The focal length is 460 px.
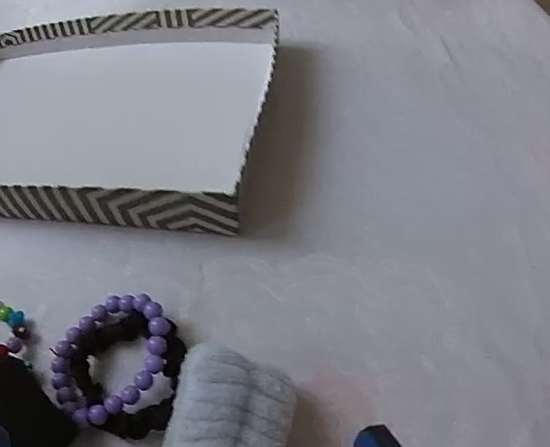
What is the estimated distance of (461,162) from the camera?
308 millimetres

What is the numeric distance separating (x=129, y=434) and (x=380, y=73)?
0.33m

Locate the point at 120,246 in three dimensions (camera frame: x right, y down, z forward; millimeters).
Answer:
(-91, 12, 258)

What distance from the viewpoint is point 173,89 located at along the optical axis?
35.4cm

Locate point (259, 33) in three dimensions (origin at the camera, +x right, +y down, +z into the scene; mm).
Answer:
(-7, -167, 375)

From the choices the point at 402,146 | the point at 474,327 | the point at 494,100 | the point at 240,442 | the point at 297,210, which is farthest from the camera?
the point at 494,100

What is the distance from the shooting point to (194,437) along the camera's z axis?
156 millimetres

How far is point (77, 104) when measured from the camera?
35.0cm

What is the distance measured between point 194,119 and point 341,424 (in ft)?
0.76

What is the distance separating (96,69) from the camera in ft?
1.25

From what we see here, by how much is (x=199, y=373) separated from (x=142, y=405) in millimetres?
55

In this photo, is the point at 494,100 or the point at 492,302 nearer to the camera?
the point at 492,302

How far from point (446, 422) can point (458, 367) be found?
0.03m

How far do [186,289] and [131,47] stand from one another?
0.28m

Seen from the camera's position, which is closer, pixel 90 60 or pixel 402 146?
pixel 402 146

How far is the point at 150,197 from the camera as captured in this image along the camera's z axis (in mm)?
240

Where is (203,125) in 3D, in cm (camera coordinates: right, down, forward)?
(-5.0, -7.2, 32.4)

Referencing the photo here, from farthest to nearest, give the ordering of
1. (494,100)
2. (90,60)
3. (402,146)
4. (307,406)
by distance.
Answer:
(90,60) > (494,100) > (402,146) > (307,406)

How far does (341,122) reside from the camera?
1.077ft

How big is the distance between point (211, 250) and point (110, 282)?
0.06m

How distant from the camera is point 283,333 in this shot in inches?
8.88

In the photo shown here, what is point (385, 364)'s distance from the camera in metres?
0.22

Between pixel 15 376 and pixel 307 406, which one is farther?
pixel 307 406
